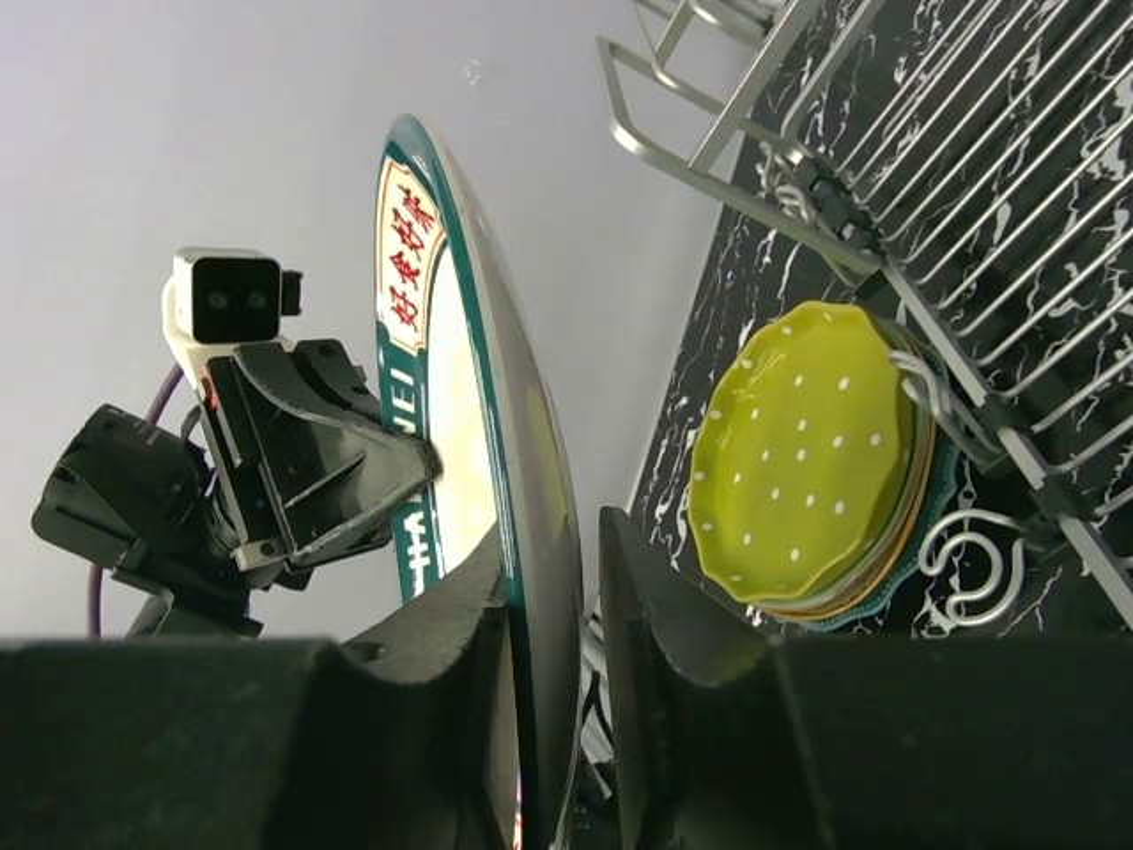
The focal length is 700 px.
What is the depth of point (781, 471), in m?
0.448
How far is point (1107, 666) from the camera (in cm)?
3.3
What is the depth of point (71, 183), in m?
0.605
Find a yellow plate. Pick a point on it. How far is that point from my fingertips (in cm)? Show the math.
Where the fingertips would meet: pixel (565, 523), depth ≈ 14.9 cm
Yellow plate: pixel (801, 464), depth ≈ 43.2 cm
Forward = object depth - fingertip depth = 43.2 - 14.9 = 28.3 cm
Right of the fingertips ≈ 14.4 cm
Down from the fingertips ≈ 0.1 cm
Distance = √(forward² + right² + down²) = √(28.3² + 14.4² + 0.1²) = 31.8 cm
